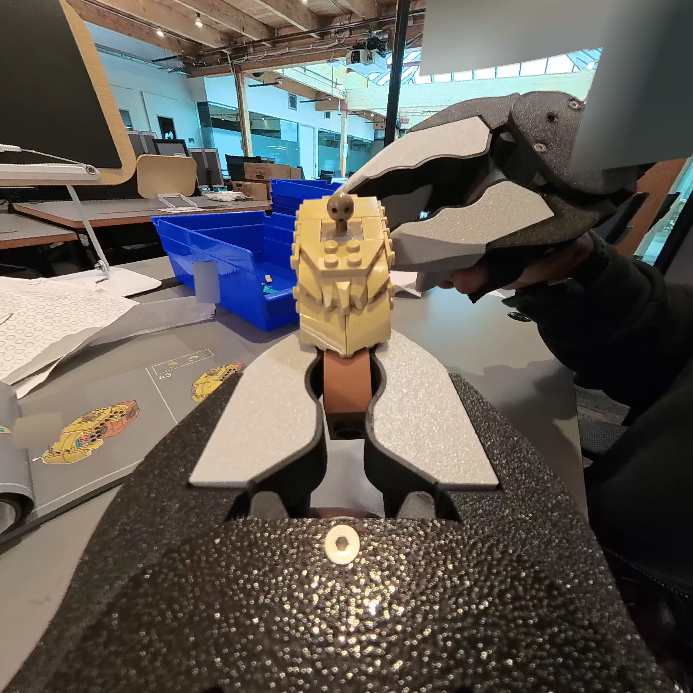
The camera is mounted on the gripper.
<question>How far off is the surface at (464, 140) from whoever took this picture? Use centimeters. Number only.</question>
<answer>14.8</answer>
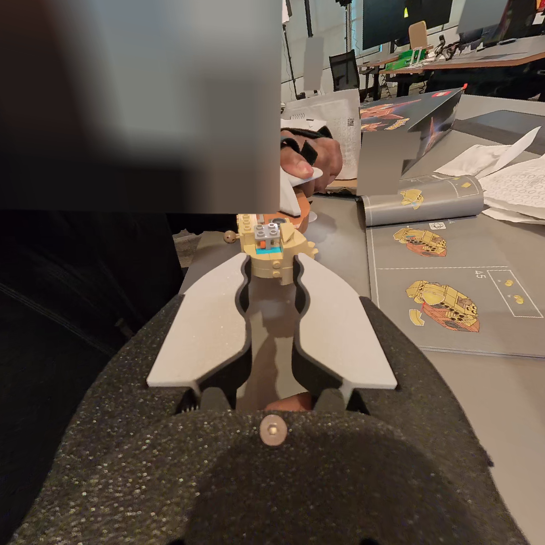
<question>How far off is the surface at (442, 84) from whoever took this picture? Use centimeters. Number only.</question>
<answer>241.9</answer>
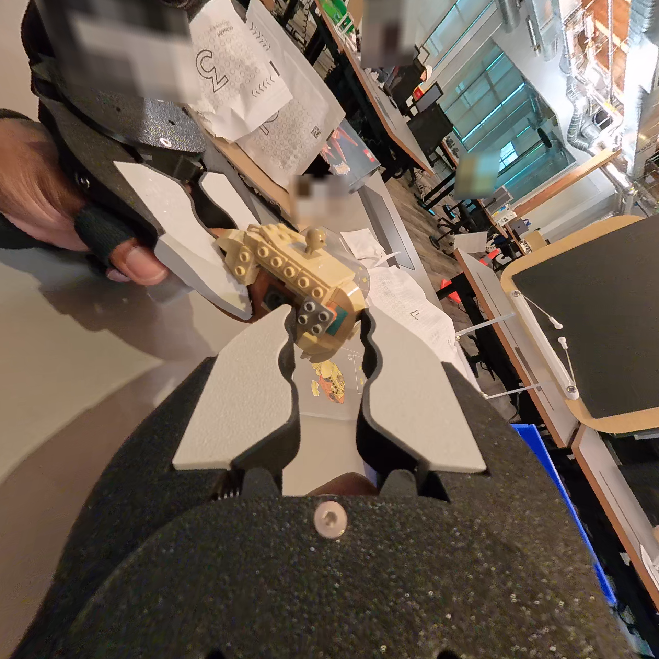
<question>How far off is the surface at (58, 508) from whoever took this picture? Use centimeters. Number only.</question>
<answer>15.3</answer>
